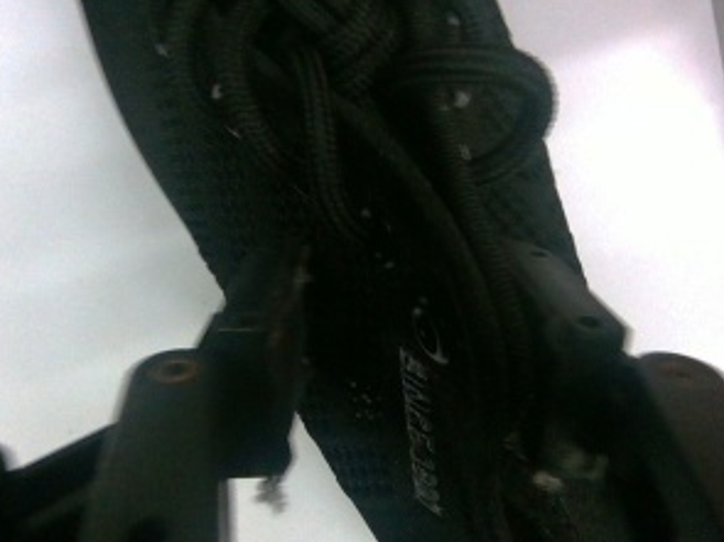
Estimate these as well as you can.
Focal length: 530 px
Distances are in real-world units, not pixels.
**Question:** Determine the distance from the point at [710, 6] to the point at [592, 172]. Tell me briefly.
**Answer:** It's about 5.8 centimeters.

**Question:** What is the distance between the camera and the point at [678, 381]? Tell me briefly.
**Answer:** The point at [678, 381] sits about 6.8 centimeters away.

**Question:** Distance, the point at [678, 381] to the point at [114, 275]? Tell me briefly.
**Answer:** My estimate is 15.5 centimeters.

**Question:** How far is the point at [114, 275] from where the picture was taken? Tell me briefly.
**Answer:** I'd say 16.7 centimeters.

**Question:** Depth of the point at [614, 35] from the viewer? Tell me briefly.
**Answer:** I'd say 16.0 centimeters.

**Question:** i need the depth for the point at [654, 116]
Tell me briefly.
**Answer:** 16.5 centimeters from the camera.

**Question:** How far from the point at [180, 234] is the point at [614, 35]? Tell me briefly.
**Answer:** Around 14.5 centimeters, point to point.

